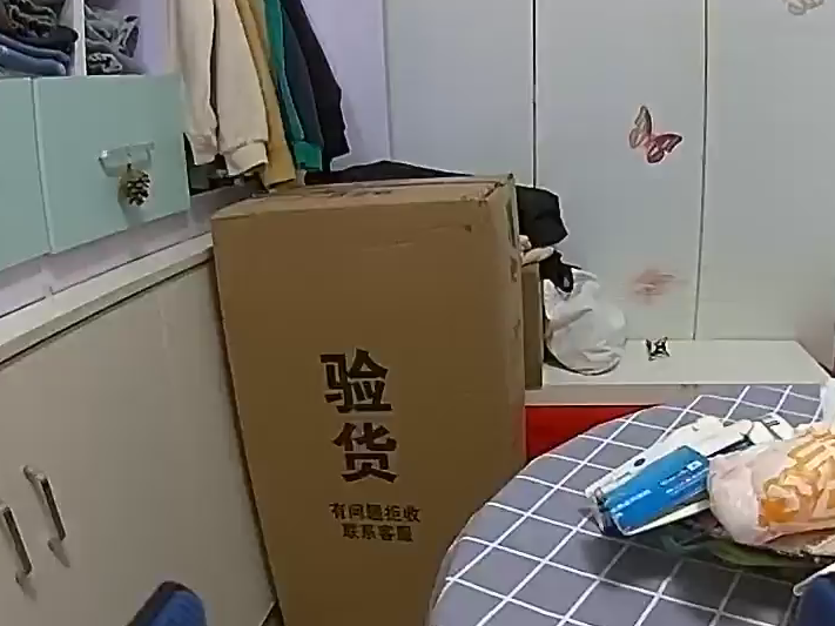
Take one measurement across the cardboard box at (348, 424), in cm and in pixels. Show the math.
Actual size ≈ 46.0 cm
Endpoints: (242, 434), (523, 408)
Apparent size = √((523 - 242)² + (434 - 408)²) = 282 px
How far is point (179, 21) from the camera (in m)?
1.038
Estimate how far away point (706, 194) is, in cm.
161.2
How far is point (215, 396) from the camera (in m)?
1.100
